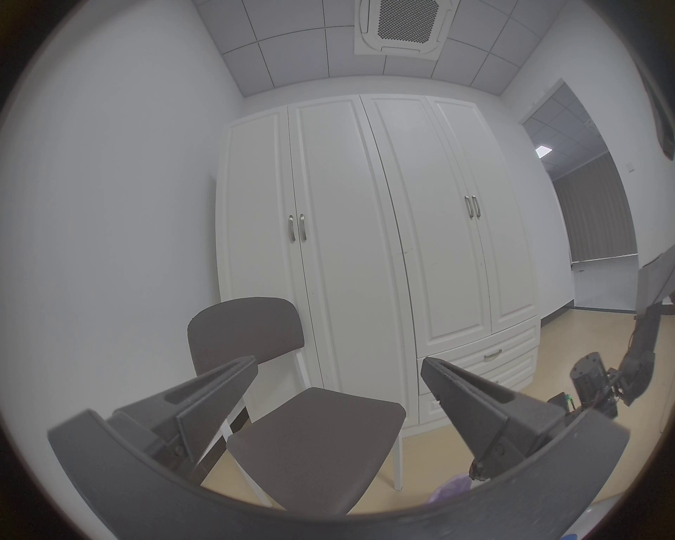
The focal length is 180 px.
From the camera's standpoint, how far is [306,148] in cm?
74.6

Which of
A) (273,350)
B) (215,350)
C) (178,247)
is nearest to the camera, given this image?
(215,350)

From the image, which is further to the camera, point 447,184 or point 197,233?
point 197,233

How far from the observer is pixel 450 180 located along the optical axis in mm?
717

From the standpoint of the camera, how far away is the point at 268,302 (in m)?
0.587

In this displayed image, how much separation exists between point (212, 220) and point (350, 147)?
3.109 ft

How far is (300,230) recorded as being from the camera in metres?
0.719

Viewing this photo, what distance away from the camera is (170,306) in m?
0.627

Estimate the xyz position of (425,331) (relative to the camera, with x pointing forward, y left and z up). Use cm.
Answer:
(68.3, -36.0, -25.0)

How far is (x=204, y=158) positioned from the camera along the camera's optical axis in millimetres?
933

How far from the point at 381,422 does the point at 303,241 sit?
2.156 feet

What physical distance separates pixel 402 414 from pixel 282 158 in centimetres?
106.5

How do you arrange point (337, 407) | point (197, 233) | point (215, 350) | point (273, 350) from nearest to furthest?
point (215, 350) → point (337, 407) → point (273, 350) → point (197, 233)

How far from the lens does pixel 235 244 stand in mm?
727

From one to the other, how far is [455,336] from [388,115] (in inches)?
44.16

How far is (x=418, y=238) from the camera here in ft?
2.317

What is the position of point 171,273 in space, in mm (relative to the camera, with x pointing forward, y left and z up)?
(663, 771, -13)

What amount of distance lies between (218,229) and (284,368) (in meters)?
0.680

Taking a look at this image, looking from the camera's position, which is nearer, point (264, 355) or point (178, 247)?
point (264, 355)

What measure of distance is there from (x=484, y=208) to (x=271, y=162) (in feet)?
3.396

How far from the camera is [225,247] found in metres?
0.728

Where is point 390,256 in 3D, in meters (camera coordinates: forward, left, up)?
(0.705, -0.209, 0.056)
